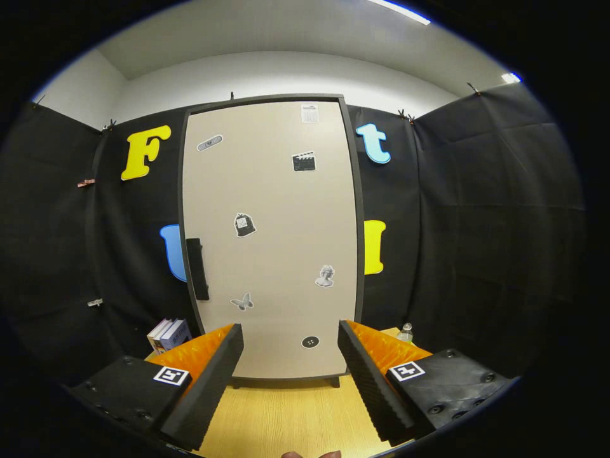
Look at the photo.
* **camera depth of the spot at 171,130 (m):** 0.864
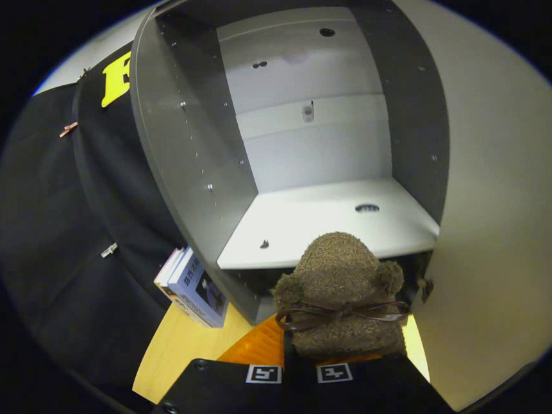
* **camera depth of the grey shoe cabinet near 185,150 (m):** 0.275
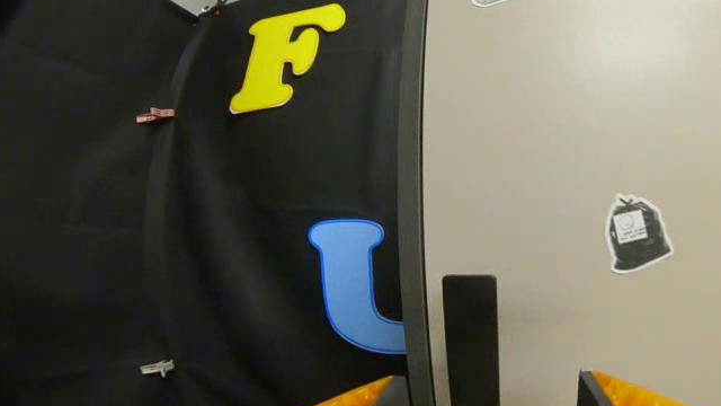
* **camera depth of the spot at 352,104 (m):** 0.846
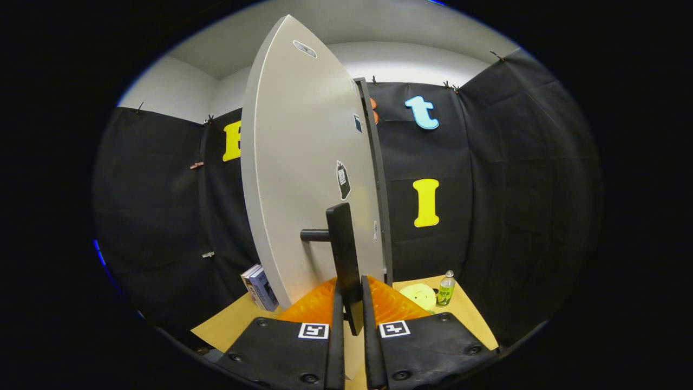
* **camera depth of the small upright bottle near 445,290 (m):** 0.476
